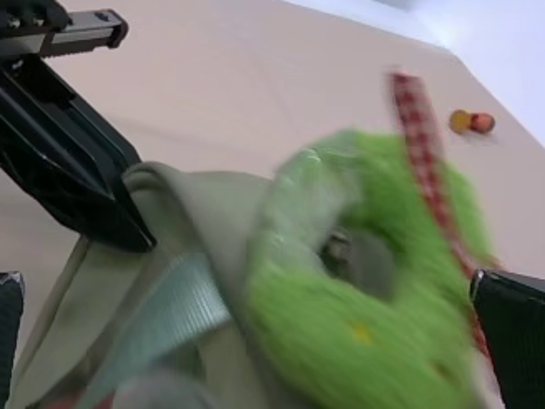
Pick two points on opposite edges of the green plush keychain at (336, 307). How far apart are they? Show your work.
Real span ≈ 4.3 cm
Edge pixels: (261, 343), (452, 254)
Apparent span = √((452 − 261)² + (343 − 254)²) = 211 px
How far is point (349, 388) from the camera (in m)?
0.121
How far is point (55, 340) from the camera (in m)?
0.218
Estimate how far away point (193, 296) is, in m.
0.155
